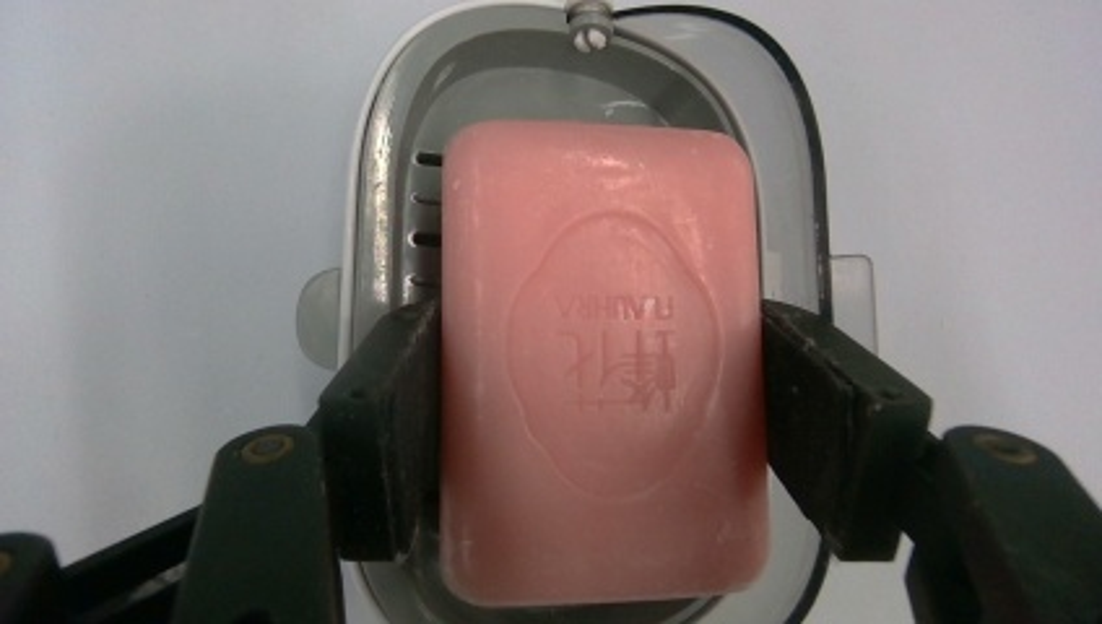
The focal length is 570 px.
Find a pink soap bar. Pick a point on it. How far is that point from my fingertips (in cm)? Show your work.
Where the fingertips would meet: pixel (594, 344), depth ≈ 11.2 cm
Pink soap bar: pixel (599, 357), depth ≈ 7.8 cm
Ahead = object depth − fingertip depth = 7.8 − 11.2 = -3.4 cm
Right of the fingertips ≈ -0.2 cm
Down from the fingertips ≈ 0.0 cm
Total distance = √(ahead² + right² + down²) = √((-3.4)² + (-0.2)² + 0.0²) = 3.4 cm
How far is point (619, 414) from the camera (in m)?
0.078
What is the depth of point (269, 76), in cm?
15.2
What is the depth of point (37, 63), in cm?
14.3
